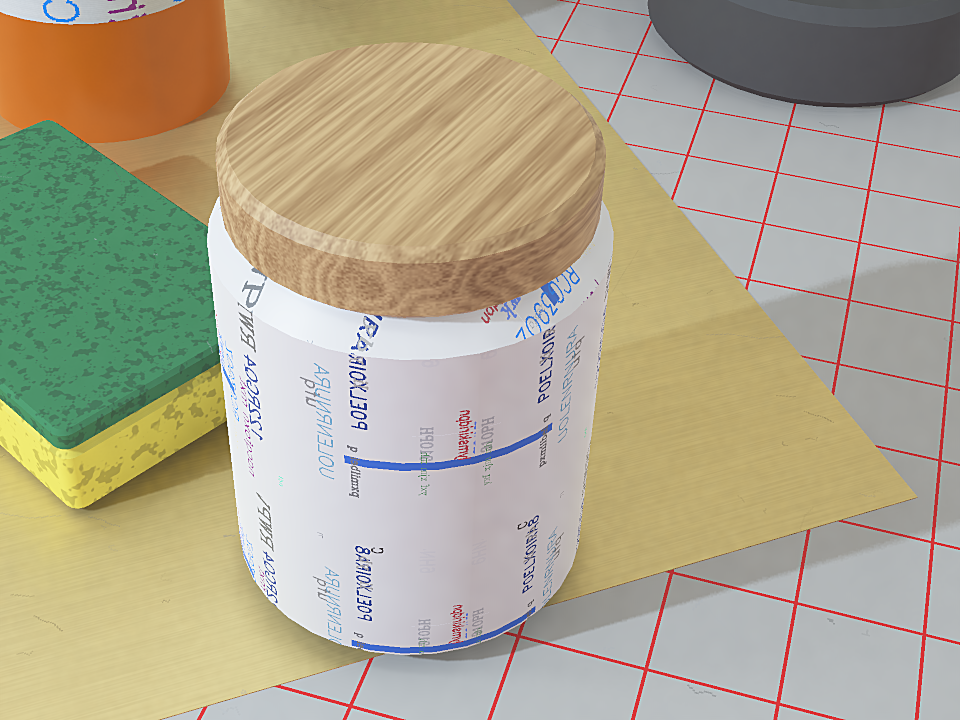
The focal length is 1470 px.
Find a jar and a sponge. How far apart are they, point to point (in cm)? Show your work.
Jar: pixel (410, 338), depth ≈ 24.6 cm
Sponge: pixel (99, 318), depth ≈ 34.4 cm
Difference across the image ≈ 7.8 cm
Depth difference = 34.4 − 24.6 = 9.8 cm
Straight-line distance = √(difference across the image² + depth difference²) = √(7.8² + 9.8²) = 12.5 cm
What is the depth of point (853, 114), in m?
0.47
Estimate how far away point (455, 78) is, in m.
0.28
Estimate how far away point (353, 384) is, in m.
0.25
